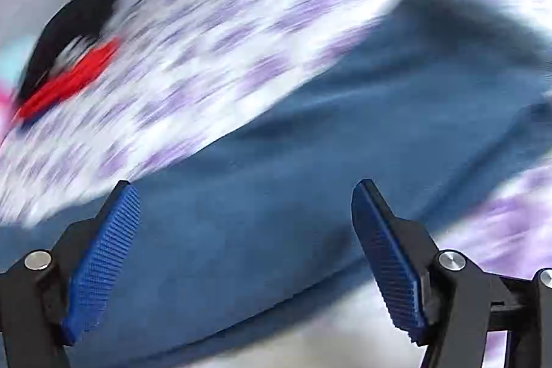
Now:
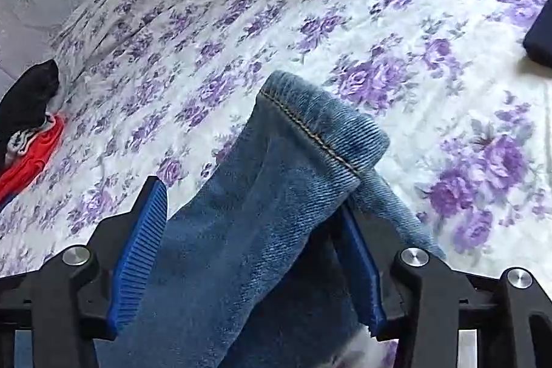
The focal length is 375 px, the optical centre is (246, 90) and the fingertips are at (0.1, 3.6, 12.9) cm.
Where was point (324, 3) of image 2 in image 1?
out of view
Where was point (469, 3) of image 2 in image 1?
out of view
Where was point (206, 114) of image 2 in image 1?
[301, 26]
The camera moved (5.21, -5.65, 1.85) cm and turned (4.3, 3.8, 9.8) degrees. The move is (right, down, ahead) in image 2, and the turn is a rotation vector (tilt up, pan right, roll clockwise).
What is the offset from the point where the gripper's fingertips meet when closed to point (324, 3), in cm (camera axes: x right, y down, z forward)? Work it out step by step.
Same point in image 1: out of view, so can't triangulate
Estimated depth ≈ 30.0 cm
Right of the camera ≈ 6.5 cm
Down from the camera ≈ -7.1 cm
From the fingertips = (right, down, depth) - fingertips = (6.5, -7.1, 30.0) - (0.1, 3.6, 12.9) = (6.4, -10.7, 17.1) cm
Between the fingers? no
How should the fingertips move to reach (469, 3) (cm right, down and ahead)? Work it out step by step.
Same point in image 1: out of view, so can't triangulate
Estimated depth ≈ 17.9 cm
Right of the camera ≈ 12.5 cm
Down from the camera ≈ -4.9 cm
From the fingertips = (right, down, depth) - fingertips = (12.5, -4.9, 17.9) - (0.1, 3.6, 12.9) = (12.4, -8.5, 5.0) cm
Between the fingers? no
